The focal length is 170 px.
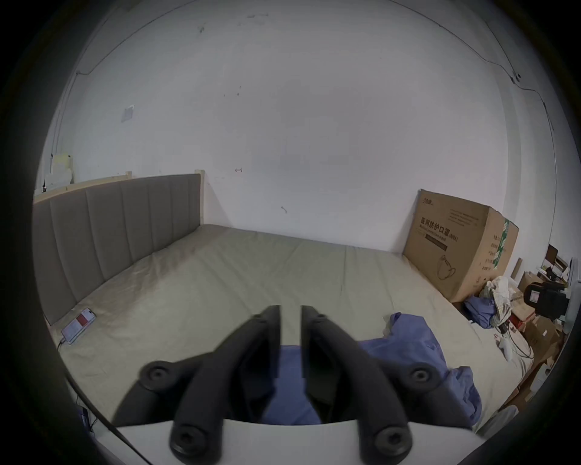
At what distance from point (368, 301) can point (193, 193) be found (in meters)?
1.118

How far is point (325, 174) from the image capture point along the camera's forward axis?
3.331 feet

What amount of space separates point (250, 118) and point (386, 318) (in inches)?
49.95

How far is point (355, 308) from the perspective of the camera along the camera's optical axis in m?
0.533

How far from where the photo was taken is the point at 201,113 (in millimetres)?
914

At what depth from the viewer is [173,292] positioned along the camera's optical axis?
462mm

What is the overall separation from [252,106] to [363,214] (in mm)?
1025

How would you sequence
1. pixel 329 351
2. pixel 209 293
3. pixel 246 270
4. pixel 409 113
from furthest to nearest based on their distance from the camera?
pixel 409 113 > pixel 246 270 > pixel 209 293 > pixel 329 351

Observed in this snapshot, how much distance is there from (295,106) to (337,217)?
774 mm

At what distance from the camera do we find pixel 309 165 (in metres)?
1.004

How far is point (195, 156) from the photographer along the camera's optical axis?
1017 mm

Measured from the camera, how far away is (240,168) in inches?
40.80

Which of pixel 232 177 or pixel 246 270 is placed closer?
pixel 246 270

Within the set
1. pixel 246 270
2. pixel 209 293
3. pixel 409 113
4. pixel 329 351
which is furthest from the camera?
pixel 409 113

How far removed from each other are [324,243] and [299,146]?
0.635 meters

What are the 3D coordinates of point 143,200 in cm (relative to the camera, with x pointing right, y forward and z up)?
(-64.5, 56.1, 14.3)

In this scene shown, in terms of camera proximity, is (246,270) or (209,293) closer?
(209,293)

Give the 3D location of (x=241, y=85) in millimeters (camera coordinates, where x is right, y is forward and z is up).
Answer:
(-333, 846, 996)

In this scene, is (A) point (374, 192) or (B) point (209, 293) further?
(A) point (374, 192)

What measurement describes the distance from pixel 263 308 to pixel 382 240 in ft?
3.261

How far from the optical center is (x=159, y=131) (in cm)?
95.0

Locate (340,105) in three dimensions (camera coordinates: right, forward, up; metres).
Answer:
(0.314, 0.859, 0.808)

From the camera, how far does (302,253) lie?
90.2cm
